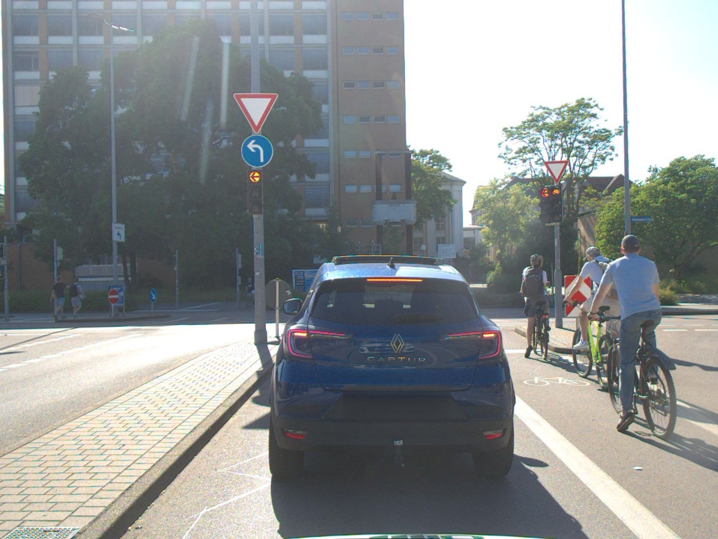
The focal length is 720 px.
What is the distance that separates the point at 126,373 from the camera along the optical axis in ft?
36.0

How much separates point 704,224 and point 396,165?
43037 millimetres

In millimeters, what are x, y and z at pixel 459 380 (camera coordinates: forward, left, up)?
(4825, -670, -705)

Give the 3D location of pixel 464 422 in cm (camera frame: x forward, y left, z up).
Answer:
(480, -70, -97)

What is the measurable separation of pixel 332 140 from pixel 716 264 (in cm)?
4130

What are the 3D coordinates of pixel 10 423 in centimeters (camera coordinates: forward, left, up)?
(742, 348, -147)

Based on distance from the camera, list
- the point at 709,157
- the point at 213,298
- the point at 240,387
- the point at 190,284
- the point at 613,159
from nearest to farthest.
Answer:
the point at 240,387 → the point at 709,157 → the point at 213,298 → the point at 190,284 → the point at 613,159

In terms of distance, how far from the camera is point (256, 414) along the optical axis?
7612mm

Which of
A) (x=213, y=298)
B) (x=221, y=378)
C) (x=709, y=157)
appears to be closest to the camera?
(x=221, y=378)

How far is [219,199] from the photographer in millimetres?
53579

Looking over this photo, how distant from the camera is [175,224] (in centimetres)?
5030

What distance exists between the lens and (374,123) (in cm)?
7965

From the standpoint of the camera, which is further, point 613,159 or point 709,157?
point 613,159

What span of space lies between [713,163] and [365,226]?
40.5 m

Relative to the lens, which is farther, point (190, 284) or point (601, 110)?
point (601, 110)

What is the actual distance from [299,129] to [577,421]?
58513 millimetres

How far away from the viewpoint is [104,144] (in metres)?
49.7

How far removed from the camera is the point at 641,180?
45531mm

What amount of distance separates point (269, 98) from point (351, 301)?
9.59 metres

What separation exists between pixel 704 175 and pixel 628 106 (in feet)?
66.7

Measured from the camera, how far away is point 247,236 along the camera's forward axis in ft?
173

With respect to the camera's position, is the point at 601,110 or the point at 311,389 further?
the point at 601,110

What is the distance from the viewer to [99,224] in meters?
52.4
